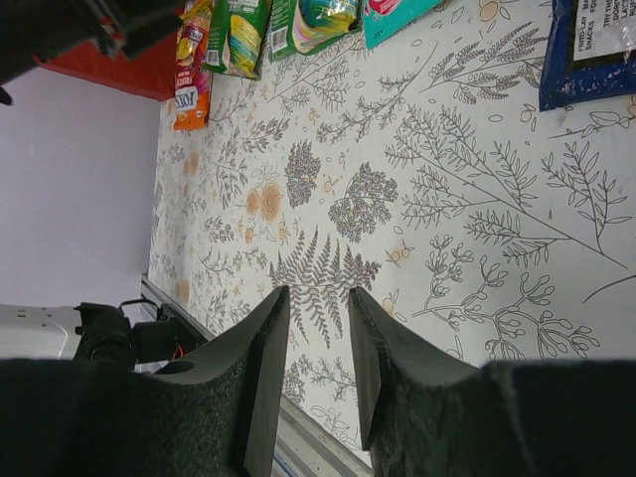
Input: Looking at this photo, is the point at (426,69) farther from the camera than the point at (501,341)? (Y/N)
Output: Y
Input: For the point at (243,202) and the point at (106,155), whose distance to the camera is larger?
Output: point at (106,155)
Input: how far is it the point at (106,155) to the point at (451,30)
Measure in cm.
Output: 76.5
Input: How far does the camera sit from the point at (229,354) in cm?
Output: 8.1
